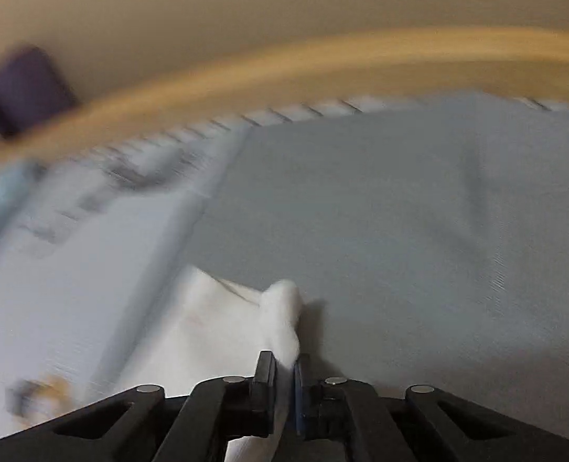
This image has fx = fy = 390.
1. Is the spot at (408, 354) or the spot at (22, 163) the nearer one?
the spot at (408, 354)
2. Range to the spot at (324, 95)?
about 311 millimeters
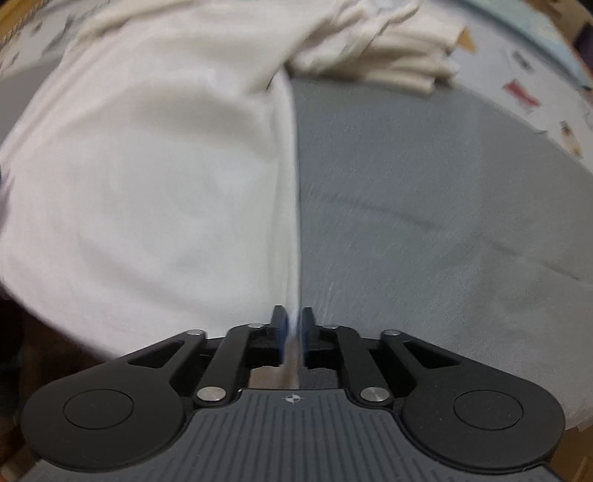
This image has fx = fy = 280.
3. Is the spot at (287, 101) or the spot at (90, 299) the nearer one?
the spot at (90, 299)
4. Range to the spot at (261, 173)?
about 184 millimeters
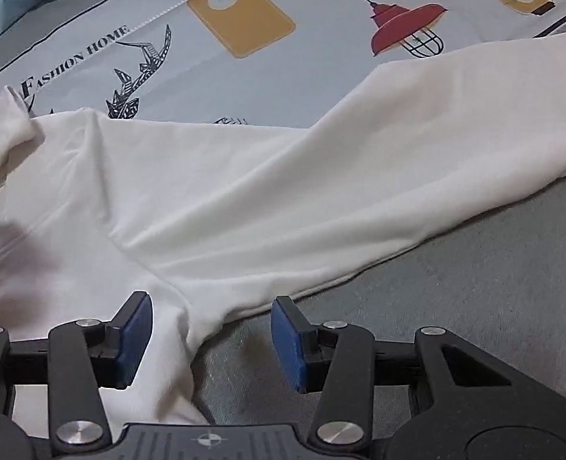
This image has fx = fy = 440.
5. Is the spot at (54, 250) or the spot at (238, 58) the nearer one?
the spot at (54, 250)
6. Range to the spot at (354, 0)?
about 336 millimeters
